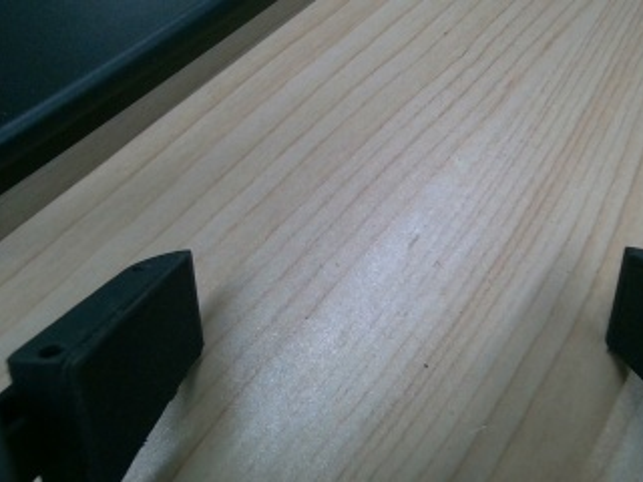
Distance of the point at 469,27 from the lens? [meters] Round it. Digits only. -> 0.18
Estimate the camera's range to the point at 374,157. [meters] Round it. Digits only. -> 0.15
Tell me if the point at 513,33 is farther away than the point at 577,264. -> Yes.
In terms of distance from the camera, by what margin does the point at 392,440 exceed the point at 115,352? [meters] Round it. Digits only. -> 0.04
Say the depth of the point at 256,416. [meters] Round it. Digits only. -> 0.12
